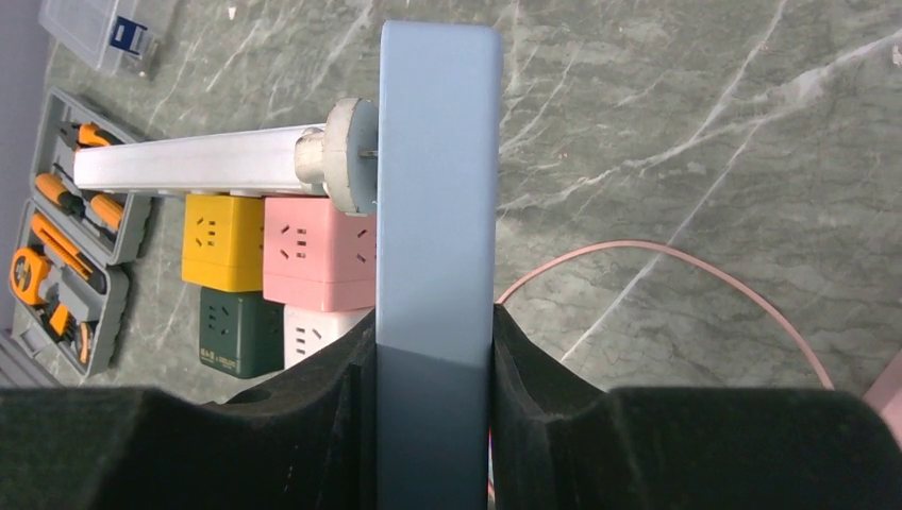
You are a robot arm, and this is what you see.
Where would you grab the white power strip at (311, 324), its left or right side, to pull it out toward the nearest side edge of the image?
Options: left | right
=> left
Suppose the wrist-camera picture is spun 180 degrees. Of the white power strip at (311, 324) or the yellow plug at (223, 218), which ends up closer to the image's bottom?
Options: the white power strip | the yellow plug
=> the yellow plug
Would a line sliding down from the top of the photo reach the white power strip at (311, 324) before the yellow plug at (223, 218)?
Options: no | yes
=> no
